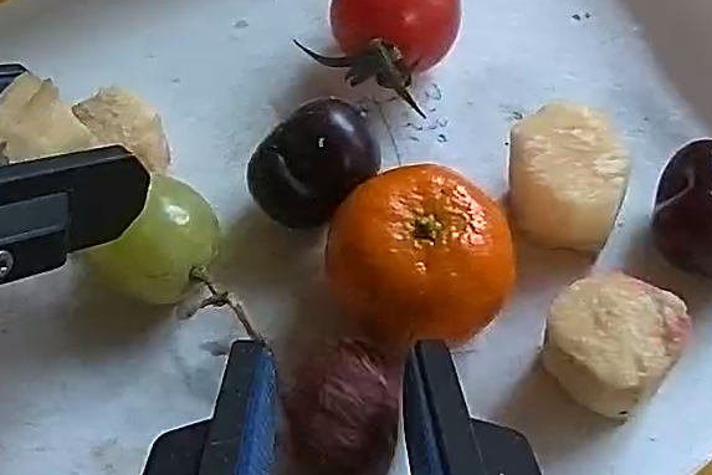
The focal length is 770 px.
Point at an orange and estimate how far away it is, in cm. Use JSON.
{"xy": [418, 246], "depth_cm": 13.4}
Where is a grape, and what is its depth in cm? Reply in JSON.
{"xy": [177, 235], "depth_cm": 15.0}
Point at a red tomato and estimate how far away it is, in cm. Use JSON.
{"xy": [397, 0], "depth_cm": 17.1}
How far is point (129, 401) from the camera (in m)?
0.151
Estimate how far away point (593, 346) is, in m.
0.132
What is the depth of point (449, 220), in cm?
13.6
